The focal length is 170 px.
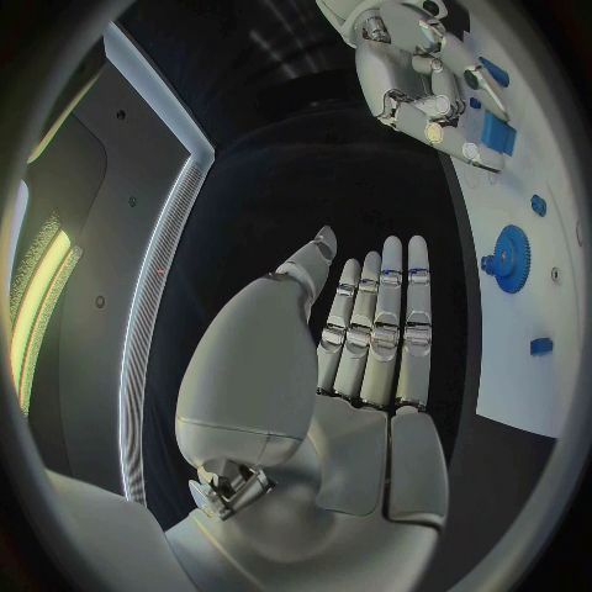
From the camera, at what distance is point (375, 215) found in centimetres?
51.7

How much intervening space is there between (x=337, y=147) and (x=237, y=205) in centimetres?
58.3

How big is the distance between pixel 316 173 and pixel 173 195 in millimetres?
1123

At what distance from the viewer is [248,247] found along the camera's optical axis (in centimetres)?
72.2

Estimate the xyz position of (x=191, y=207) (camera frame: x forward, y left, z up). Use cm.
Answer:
(113.6, 88.0, 58.0)

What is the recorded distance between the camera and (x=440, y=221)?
1.356 ft

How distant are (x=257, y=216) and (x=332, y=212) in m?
0.369

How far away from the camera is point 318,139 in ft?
2.396

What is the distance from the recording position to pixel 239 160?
100.3 cm

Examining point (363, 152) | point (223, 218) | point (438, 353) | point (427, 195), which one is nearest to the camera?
point (438, 353)

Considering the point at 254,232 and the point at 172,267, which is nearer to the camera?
the point at 254,232

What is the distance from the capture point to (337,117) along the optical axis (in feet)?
2.386

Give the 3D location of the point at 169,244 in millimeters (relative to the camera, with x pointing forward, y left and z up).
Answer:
(1014, 974, 308)

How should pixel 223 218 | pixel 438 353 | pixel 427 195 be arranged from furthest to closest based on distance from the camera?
1. pixel 223 218
2. pixel 427 195
3. pixel 438 353

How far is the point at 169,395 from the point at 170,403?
0.042 m

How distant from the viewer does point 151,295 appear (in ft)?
2.995

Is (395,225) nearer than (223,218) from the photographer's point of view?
Yes

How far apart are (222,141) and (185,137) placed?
33.6cm

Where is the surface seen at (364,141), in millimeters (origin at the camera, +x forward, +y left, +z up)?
(613, -306, 575)

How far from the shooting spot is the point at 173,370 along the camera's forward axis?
75.1 centimetres

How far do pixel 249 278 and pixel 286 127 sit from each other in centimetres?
86.5

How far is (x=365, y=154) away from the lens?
59.2 cm

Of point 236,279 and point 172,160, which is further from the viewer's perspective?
point 172,160
